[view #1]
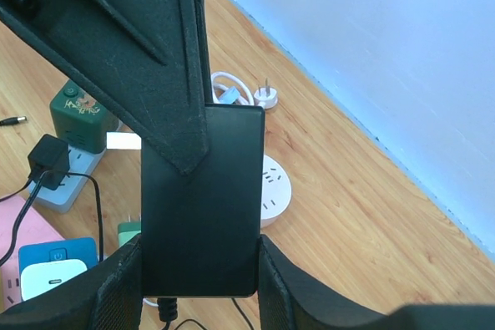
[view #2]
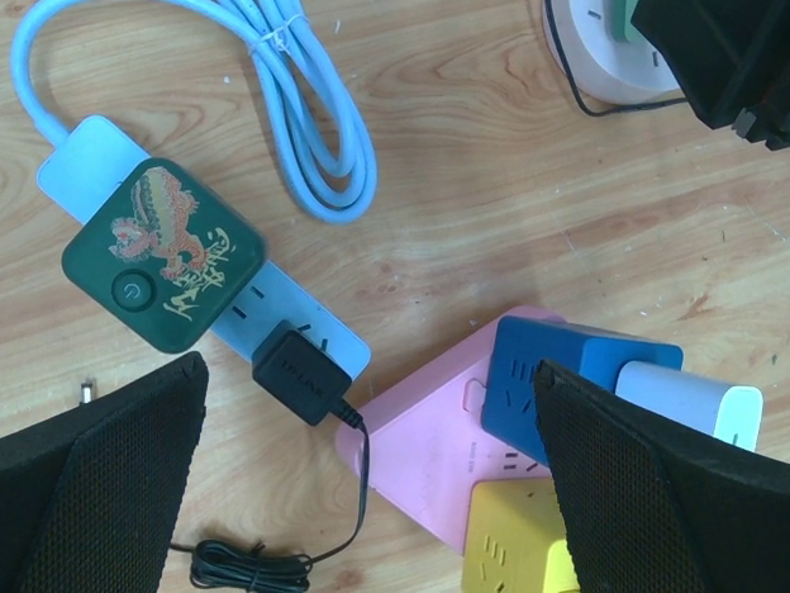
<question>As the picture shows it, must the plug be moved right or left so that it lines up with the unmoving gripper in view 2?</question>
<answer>right</answer>
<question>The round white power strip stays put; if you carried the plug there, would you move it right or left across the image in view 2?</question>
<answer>right</answer>
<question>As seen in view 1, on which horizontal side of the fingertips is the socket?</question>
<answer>left</answer>
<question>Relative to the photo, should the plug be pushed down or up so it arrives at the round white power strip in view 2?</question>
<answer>up</answer>
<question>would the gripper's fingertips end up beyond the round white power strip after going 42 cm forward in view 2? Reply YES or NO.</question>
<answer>YES</answer>
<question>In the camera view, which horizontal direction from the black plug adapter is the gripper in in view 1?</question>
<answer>right</answer>
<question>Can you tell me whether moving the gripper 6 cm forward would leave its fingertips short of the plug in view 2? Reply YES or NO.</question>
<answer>NO</answer>
